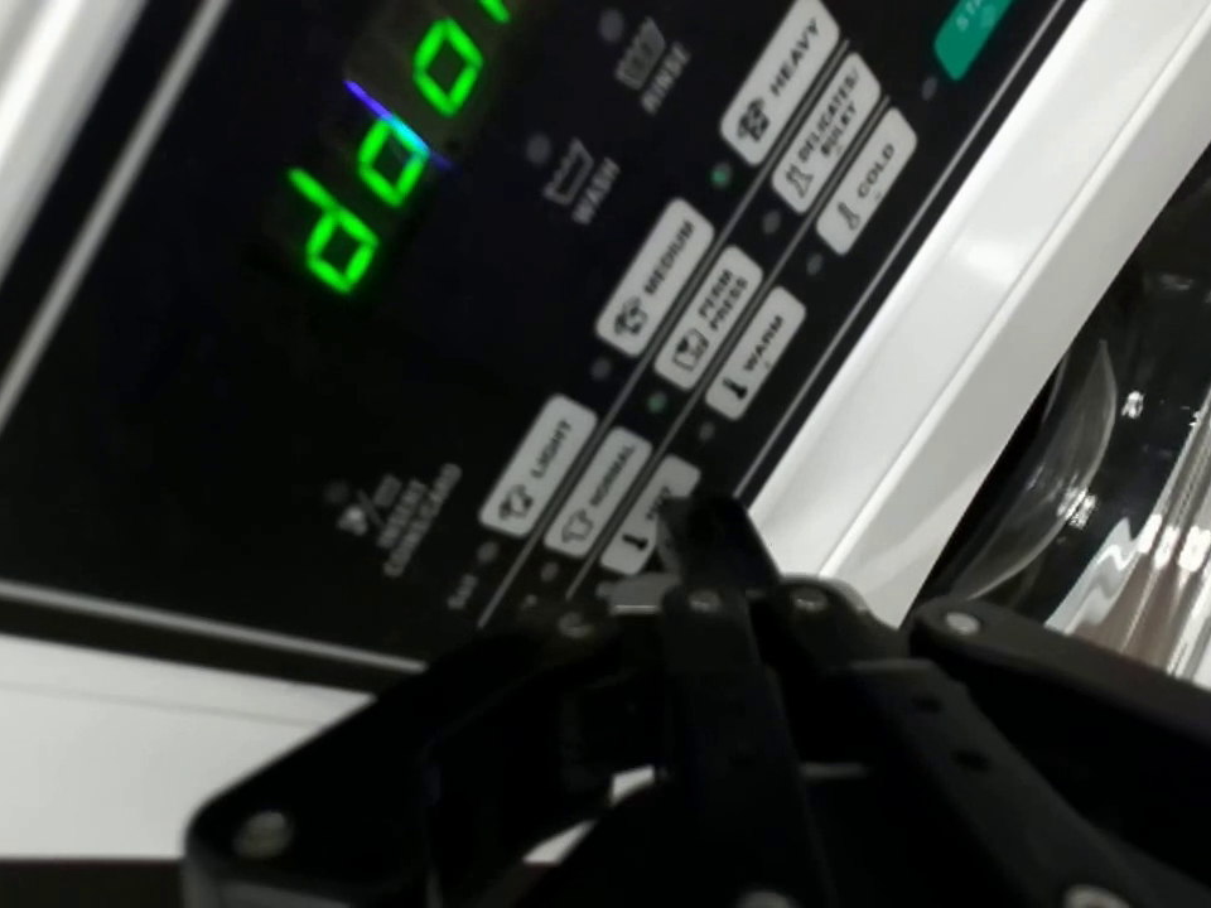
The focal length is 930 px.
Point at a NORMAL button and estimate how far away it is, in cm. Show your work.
Pixel: (599, 492)
Endpoints: (561, 553), (635, 434)
Apparent size = √((635 - 561)² + (553 - 434)²) = 140 px
True size ≈ 2.4 cm
Depth = focal length × true size / apparent size = 930 × 2.4 / 140 = 15.9 cm
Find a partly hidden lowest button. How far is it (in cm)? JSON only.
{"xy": [643, 536], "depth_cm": 17.0}
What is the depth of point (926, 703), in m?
0.098
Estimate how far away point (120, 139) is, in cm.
9.5
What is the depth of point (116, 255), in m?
0.100
